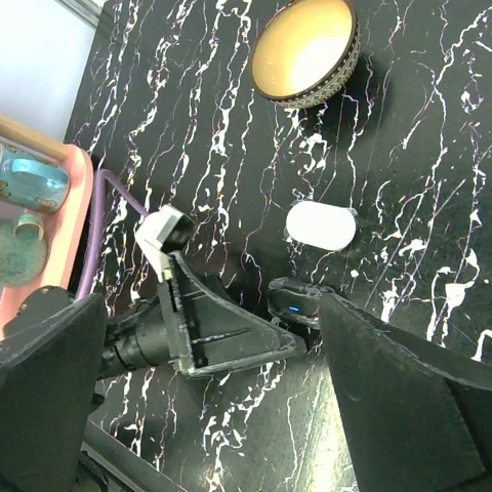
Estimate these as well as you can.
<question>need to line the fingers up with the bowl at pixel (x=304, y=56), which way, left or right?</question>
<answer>Confirmed: right.</answer>
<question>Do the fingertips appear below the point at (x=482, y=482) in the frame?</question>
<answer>No.</answer>
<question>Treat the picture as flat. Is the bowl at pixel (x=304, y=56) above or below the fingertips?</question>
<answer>In the picture, the bowl at pixel (x=304, y=56) is above the fingertips.</answer>
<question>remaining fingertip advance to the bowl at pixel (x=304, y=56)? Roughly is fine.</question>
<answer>Looks like 13 in.</answer>
